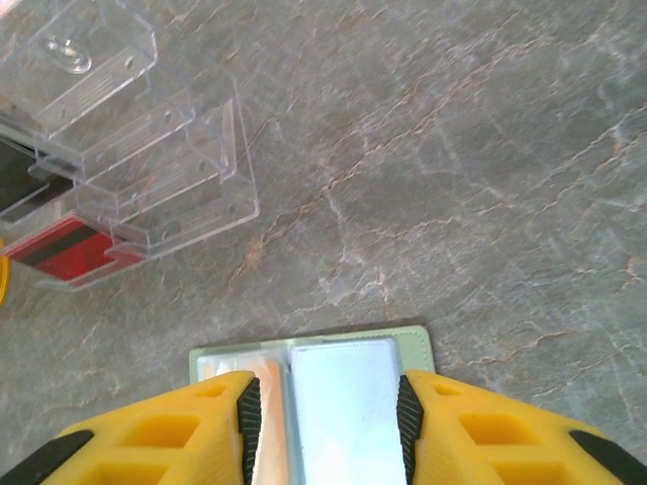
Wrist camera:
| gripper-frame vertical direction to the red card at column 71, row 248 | Down. |
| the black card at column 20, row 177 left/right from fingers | Left: 19.7cm. |
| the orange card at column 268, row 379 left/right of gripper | Left. |
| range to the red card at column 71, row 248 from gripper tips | 25.7cm. |
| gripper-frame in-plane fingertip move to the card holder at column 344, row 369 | Right: 0.8cm / down: 7.9cm. |
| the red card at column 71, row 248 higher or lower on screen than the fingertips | Higher. |
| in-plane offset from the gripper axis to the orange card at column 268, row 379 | Left: 3.3cm / down: 9.3cm. |
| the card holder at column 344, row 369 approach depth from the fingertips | 8.7cm. |
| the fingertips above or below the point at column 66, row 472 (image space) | Above. |
